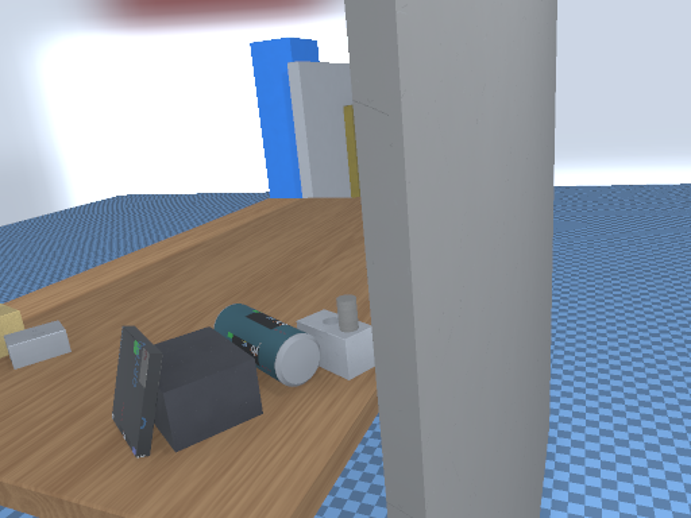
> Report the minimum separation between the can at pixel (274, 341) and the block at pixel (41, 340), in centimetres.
19.3 cm
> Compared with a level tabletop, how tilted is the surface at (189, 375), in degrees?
2°
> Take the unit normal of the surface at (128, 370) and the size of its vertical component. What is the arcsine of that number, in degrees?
18°
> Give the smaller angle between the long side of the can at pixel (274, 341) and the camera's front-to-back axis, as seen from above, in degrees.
38°
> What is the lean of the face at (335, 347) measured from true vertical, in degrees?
0°
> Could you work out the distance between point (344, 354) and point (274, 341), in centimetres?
6.8 cm
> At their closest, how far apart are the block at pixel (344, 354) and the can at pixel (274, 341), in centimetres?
0.6 cm
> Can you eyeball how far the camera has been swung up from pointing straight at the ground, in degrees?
73°
